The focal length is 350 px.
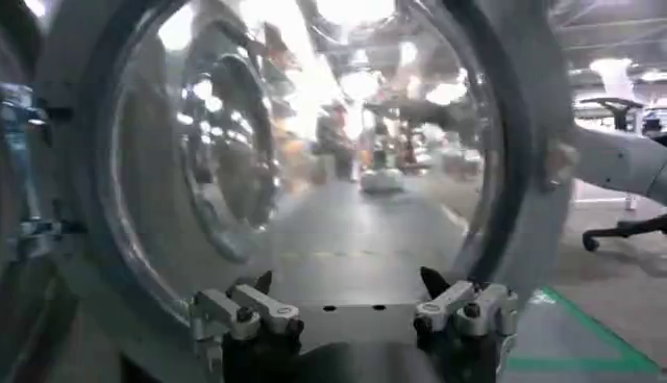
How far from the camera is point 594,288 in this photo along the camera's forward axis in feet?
4.128

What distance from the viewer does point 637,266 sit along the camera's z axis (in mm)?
1460

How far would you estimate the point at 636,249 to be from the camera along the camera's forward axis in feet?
5.535
